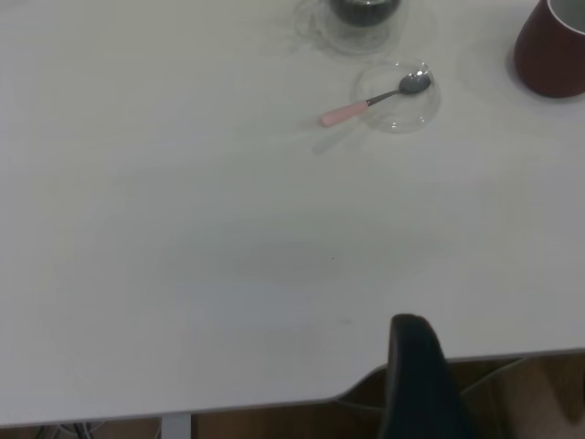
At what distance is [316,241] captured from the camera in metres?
0.506

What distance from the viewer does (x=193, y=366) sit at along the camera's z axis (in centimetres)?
45.8

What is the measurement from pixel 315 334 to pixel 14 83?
0.403 m

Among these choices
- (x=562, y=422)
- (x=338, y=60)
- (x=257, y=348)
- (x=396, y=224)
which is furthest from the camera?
(x=562, y=422)

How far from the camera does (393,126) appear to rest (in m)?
0.559

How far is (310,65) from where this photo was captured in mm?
593

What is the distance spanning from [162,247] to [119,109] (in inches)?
6.39

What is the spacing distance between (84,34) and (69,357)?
13.79 inches

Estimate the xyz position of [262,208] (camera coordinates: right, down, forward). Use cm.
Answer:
(-3.3, -1.6, 52.0)

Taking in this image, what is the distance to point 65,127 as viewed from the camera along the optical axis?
1.830 feet

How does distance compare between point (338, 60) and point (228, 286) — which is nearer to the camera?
point (228, 286)

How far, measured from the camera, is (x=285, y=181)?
1.749 ft

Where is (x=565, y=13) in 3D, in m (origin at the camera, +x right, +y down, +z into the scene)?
(0.249, -0.199, 0.527)

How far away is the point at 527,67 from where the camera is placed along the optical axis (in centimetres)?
55.7

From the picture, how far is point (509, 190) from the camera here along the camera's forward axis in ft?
1.732

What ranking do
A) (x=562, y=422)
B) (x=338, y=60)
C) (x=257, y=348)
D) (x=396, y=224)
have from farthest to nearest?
(x=562, y=422) > (x=338, y=60) > (x=396, y=224) > (x=257, y=348)

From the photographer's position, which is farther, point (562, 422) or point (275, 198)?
point (562, 422)

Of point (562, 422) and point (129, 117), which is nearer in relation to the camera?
point (129, 117)

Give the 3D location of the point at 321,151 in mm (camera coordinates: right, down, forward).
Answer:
(22, -73, 548)

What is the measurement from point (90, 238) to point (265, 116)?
0.205 m

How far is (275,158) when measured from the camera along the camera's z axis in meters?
0.544

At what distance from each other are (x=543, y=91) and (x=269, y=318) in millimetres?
358

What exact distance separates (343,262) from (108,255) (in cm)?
20.9
